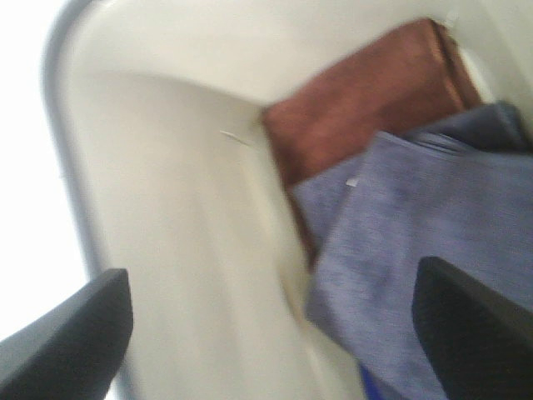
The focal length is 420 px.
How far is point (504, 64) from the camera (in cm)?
28.4
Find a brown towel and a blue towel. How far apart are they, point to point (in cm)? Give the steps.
Brown towel: pixel (366, 99), depth: about 33.0 cm
Blue towel: pixel (415, 217), depth: about 28.3 cm
Offset across the image: about 9.2 cm
Depth offset = 33.0 - 28.3 = 4.7 cm
Distance = sqrt(offset across the image^2 + depth offset^2) = sqrt(9.2^2 + 4.7^2) = 10.3 cm
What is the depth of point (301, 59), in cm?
32.4
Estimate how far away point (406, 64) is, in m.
0.314
